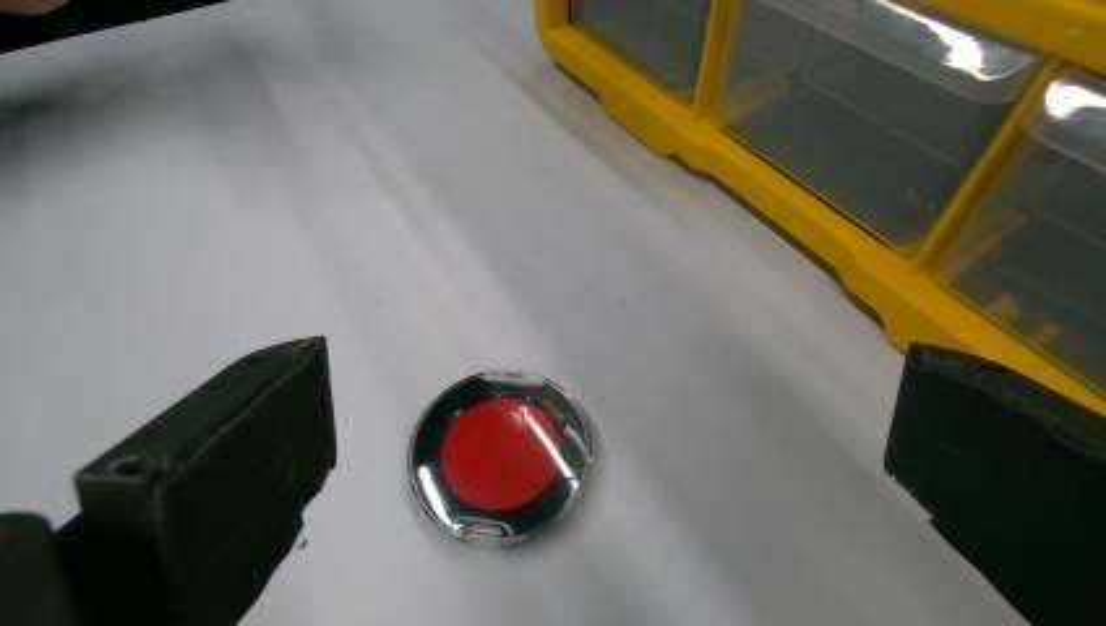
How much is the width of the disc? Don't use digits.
six centimetres
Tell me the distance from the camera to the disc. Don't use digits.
nineteen centimetres
